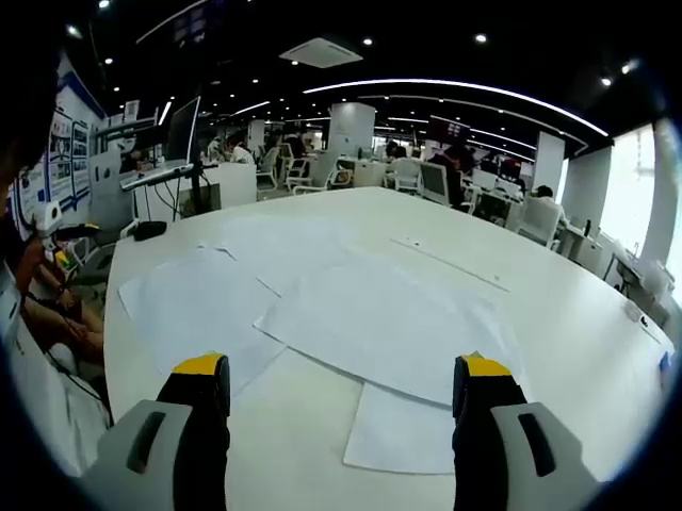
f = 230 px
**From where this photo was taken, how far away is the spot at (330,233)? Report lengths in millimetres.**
around 501 mm

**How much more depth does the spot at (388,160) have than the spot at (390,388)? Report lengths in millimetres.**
around 3541 mm

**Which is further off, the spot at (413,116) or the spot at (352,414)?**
the spot at (413,116)

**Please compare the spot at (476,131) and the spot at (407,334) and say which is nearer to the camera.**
the spot at (407,334)

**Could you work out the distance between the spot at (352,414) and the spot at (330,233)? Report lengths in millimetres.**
around 393 mm

